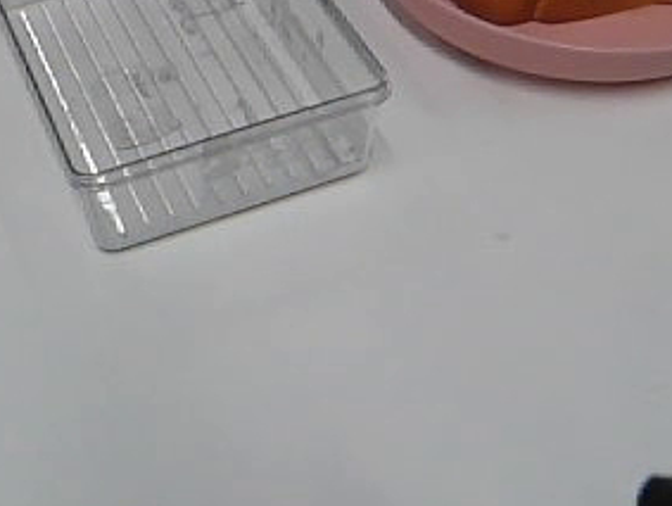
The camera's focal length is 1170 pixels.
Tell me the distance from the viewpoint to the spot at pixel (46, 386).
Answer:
roughly 426 mm
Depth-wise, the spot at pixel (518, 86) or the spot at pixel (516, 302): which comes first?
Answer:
the spot at pixel (516, 302)
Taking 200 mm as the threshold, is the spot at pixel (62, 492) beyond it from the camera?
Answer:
yep
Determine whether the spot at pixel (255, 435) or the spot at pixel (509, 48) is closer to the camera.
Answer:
the spot at pixel (255, 435)
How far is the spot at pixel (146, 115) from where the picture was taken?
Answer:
roughly 522 mm
